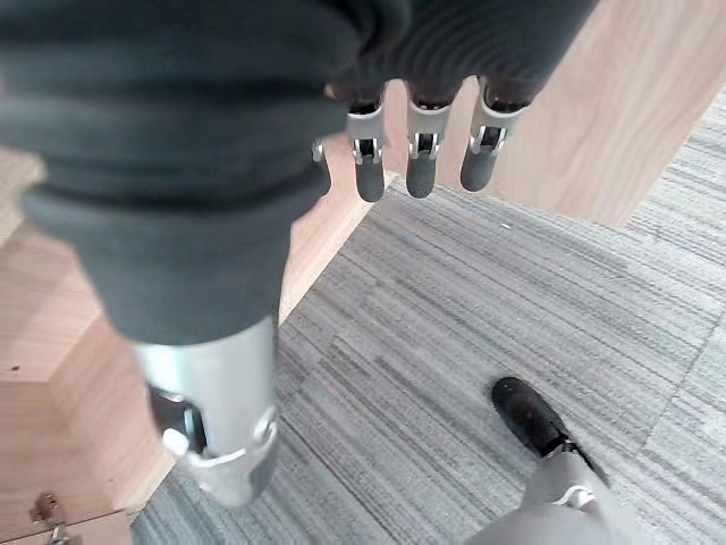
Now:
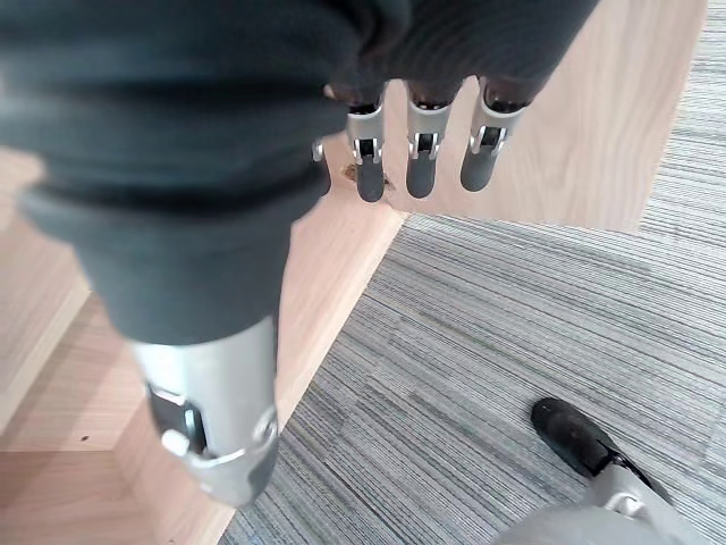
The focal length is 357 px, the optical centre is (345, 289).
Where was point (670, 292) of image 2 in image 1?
[641, 291]
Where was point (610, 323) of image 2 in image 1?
[580, 312]
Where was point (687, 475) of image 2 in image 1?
[626, 458]
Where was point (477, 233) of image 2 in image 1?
[464, 206]
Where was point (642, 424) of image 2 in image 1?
[593, 409]
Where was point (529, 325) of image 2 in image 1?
[502, 305]
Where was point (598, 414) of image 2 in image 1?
[554, 396]
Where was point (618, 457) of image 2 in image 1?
[568, 440]
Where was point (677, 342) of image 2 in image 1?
[639, 338]
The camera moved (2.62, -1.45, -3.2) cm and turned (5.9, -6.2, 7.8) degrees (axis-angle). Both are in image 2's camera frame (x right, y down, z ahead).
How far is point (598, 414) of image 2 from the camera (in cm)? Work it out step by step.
Match in image 1: (554, 396)
Lens distortion: small
With the camera's turn undone = (554, 396) rotated by (-5.9, 6.2, -7.8) degrees = (635, 412)
Parallax in x = 635 - 598 = 37 px
Pixels from centre = 635 - 345 = 290 px
Depth = (focal length · move right - pixels from centre · move ahead) / parallax = (357 · 2.62 - 290 · (-3.2)) / 37 = (935.34 - (-928)) / 37 = 1863.34 / 37 = 50.4 cm
